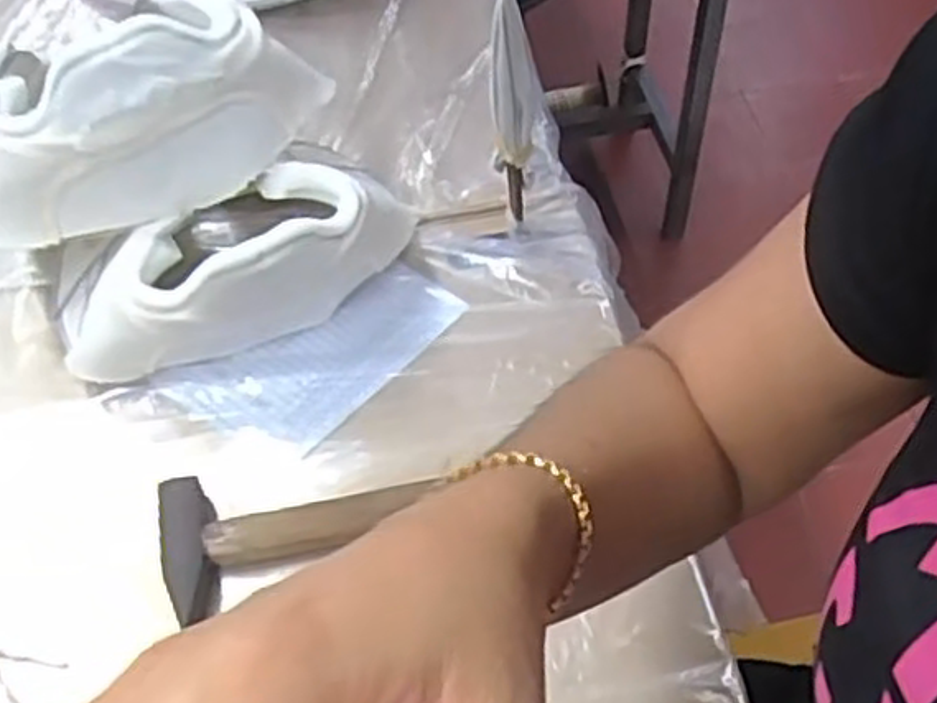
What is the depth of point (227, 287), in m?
0.501
